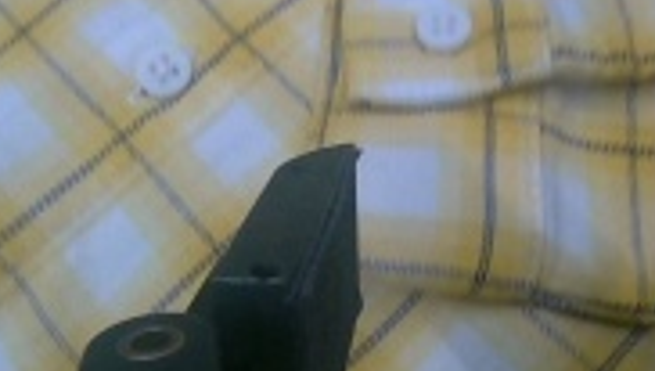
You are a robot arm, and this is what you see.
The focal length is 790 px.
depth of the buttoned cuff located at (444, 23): 6in
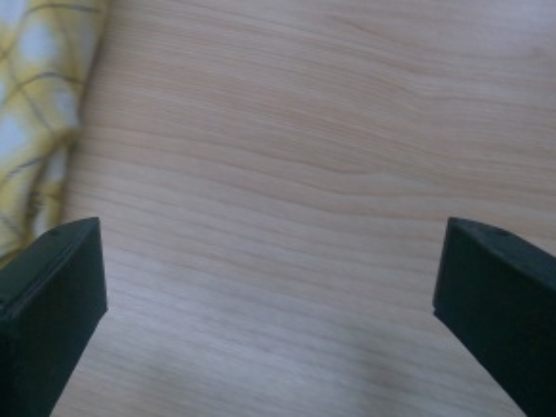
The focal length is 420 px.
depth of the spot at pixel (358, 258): 6in
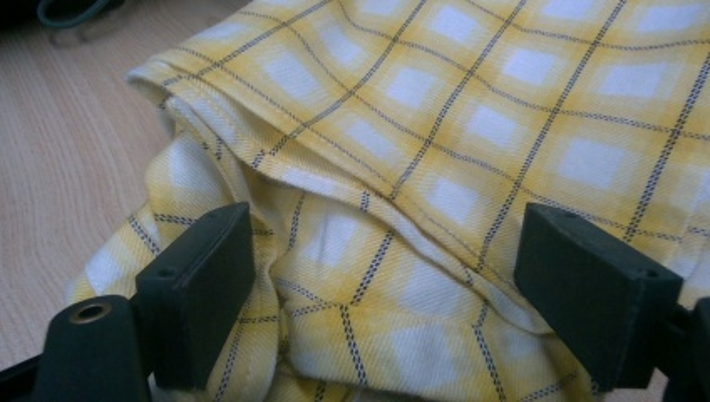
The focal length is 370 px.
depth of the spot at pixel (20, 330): 4in
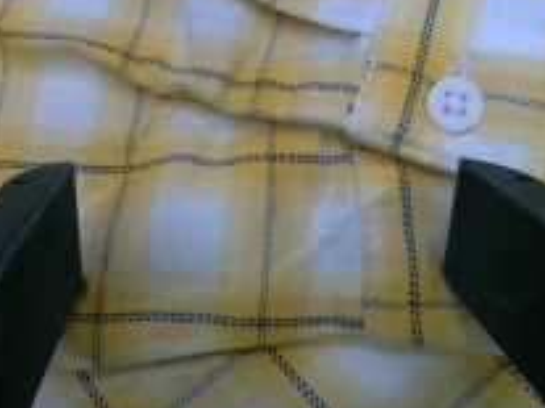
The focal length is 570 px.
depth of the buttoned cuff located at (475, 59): 5in
